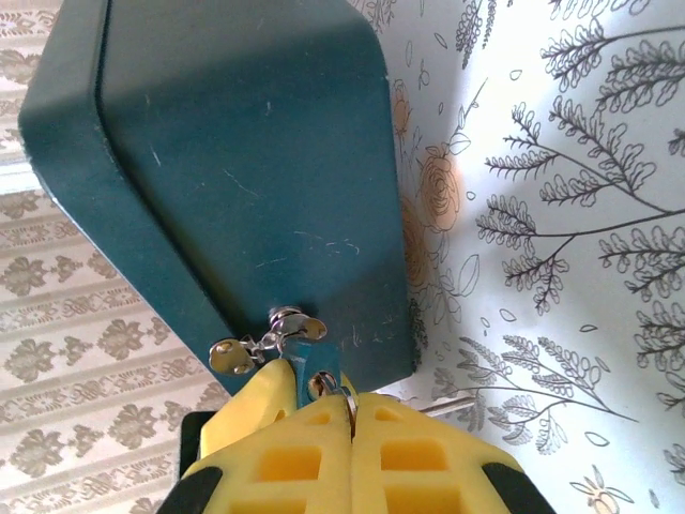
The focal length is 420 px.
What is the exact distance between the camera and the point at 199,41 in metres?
0.09

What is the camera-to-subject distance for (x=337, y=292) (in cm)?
13.5

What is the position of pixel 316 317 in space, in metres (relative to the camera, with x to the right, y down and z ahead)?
(-0.010, 0.020, 0.140)

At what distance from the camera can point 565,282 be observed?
0.314 feet

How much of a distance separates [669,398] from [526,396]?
4.6cm

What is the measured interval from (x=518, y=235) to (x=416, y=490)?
0.236 feet

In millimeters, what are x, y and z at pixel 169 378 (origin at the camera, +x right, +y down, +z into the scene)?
(-293, 203, 692)

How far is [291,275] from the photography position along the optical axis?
12.2 cm

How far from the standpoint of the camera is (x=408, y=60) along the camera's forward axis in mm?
145

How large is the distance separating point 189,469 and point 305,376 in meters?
0.05

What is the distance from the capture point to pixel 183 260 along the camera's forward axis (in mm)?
103

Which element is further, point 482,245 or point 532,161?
point 482,245

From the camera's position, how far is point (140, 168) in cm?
8.4

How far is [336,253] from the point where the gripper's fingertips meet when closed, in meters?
0.05

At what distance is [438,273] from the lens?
0.16 meters

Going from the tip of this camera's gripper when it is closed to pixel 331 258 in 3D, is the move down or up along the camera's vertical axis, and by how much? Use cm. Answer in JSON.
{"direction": "up", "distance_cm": 3.5}

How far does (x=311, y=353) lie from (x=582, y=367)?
6.6 cm

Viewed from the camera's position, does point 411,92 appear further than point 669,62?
Yes

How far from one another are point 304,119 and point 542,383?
0.300 feet

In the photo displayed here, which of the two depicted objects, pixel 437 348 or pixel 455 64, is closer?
pixel 455 64

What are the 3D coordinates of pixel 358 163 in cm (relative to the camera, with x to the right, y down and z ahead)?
(0.3, -2.3, 10.2)

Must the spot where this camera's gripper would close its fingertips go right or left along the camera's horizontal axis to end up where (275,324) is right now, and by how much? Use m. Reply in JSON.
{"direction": "left", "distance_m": 0.023}

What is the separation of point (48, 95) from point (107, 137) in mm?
15

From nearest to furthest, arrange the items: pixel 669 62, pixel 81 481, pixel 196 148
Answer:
1. pixel 669 62
2. pixel 196 148
3. pixel 81 481

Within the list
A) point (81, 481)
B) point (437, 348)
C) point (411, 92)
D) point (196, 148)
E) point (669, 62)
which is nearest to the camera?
point (669, 62)

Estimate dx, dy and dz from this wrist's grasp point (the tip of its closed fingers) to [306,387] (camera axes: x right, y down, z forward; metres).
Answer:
(-0.012, -0.001, 0.017)

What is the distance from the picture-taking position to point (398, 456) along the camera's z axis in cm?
7.4
